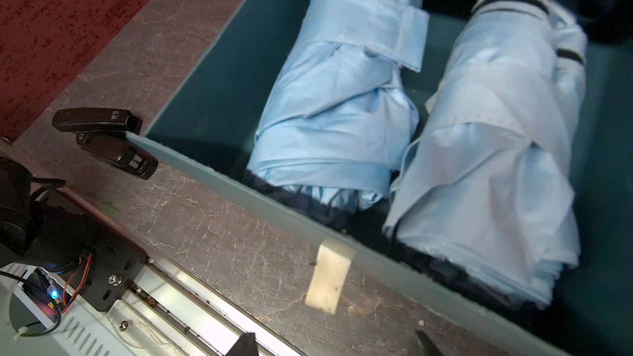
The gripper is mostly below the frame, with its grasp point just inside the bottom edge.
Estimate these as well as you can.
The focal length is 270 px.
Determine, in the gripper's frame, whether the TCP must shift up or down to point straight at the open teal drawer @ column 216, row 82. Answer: up
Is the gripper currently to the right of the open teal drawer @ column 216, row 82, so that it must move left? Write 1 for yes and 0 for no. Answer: 1
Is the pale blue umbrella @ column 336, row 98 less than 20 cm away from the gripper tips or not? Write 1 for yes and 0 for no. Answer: 1
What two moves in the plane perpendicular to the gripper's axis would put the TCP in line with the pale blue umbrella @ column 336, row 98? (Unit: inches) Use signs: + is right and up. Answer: (0.1, 2.8)
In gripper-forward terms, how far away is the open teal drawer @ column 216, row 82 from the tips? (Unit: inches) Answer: 3.4
